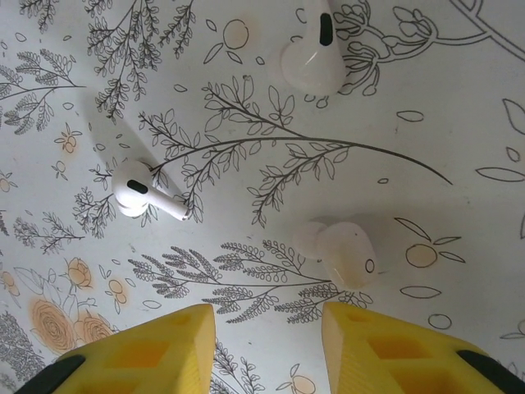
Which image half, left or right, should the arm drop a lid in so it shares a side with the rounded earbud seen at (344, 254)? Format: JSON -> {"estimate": "right"}
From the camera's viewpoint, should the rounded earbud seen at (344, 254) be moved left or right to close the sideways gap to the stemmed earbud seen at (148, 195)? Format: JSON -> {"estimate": "left"}
